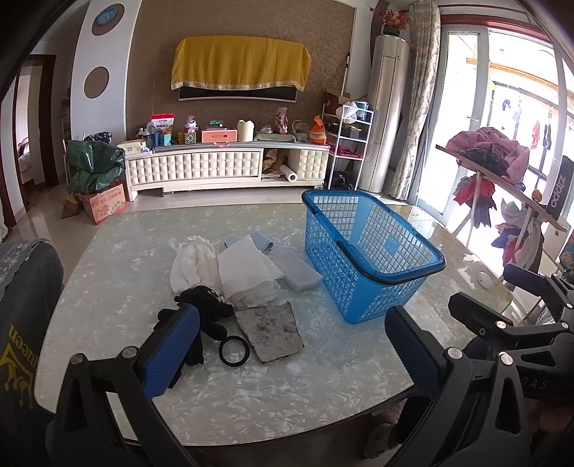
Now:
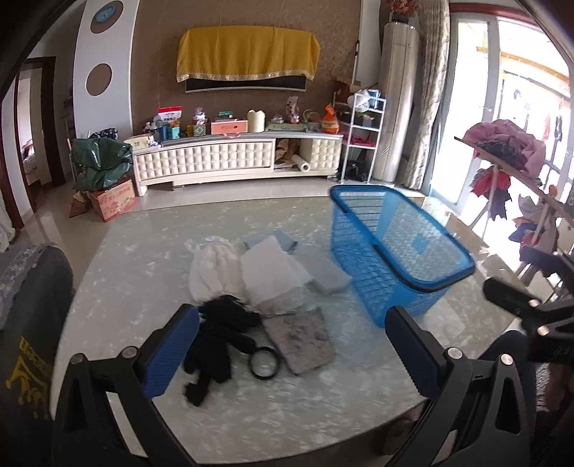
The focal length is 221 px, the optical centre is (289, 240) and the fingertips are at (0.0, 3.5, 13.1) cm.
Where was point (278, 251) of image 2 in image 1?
[253, 249]
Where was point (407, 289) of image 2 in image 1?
[371, 283]
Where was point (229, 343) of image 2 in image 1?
[202, 330]
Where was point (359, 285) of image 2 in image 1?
[330, 284]
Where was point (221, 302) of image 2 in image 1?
[196, 292]
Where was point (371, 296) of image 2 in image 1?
[340, 293]
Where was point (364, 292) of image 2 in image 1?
[334, 289]
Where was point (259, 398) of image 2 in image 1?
[228, 384]
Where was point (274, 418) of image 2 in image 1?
[241, 404]
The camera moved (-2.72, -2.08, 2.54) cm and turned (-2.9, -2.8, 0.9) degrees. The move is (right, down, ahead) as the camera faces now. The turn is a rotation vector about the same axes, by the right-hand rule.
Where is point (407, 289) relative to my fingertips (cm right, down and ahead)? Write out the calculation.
Same point in image 1: (371, 283)
Lens distortion: too large to triangulate
Estimated depth ≈ 23.4 cm
Right of the camera ≈ 14.2 cm
Down from the camera ≈ 5.9 cm
From the fingertips = (right, down, depth) − fingertips = (14.2, 5.9, 23.4) − (0.0, 3.5, 13.1) = (14.2, 2.4, 10.3) cm
Is that point where the fingertips would close? no
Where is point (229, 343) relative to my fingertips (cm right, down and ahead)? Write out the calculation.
Same point in image 1: (202, 330)
Lens distortion: noticeable, but triangulation still works here
Corrected for the turn = (202, 330) rotated by (2.9, 2.8, -0.9) degrees = (217, 317)
Shift in y = 317 − 343 = -26 px
Pixels from centre = 317 − 240 = 77 px
Depth = (focal length × move down − pixels from centre × move ahead) ÷ shift = (221 × (-2.08) − 77 × 2.54) ÷ (-26) = (-459.68 − 195.58) ÷ (-26) = -655.26 ÷ (-26) = 25.2 cm
Right of the camera ≈ -7.6 cm
Down from the camera ≈ 13.0 cm
From the fingertips = (right, down, depth) − fingertips = (-7.6, 13.0, 25.2) − (0.0, 3.5, 13.1) = (-7.6, 9.5, 12.1) cm
Is that point where the fingertips would close? no
